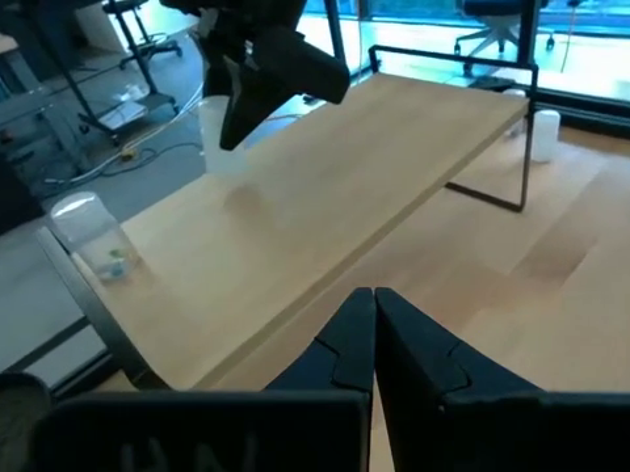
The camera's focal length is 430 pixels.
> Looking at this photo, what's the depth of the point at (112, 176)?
284.6 cm from the camera.
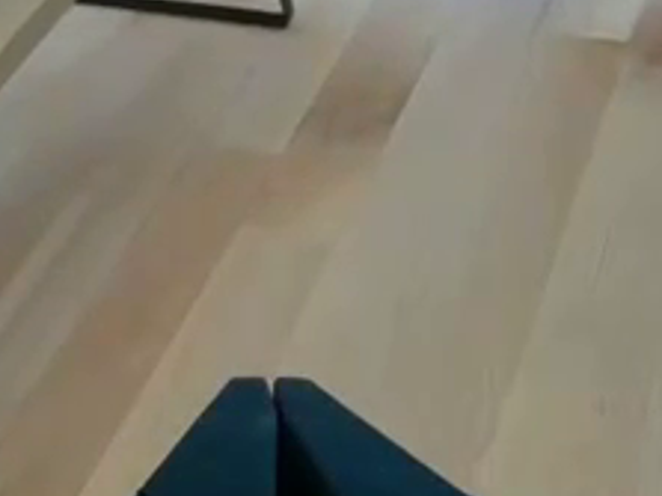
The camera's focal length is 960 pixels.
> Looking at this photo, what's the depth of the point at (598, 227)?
44.4 cm from the camera.
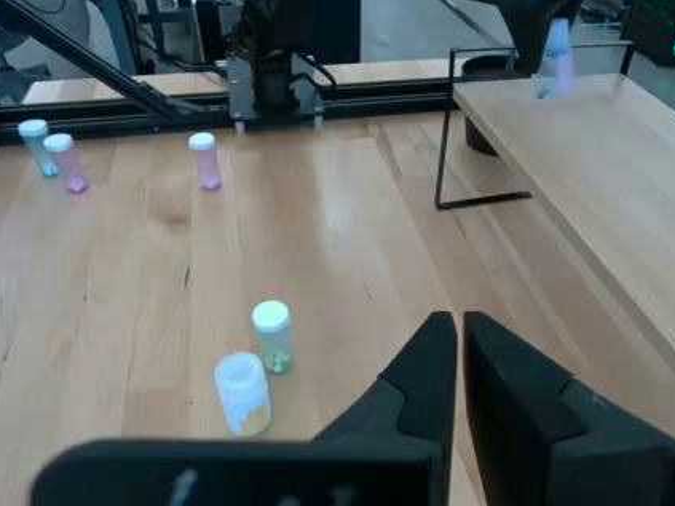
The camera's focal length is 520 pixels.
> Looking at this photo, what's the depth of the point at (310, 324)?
46.8 cm from the camera.
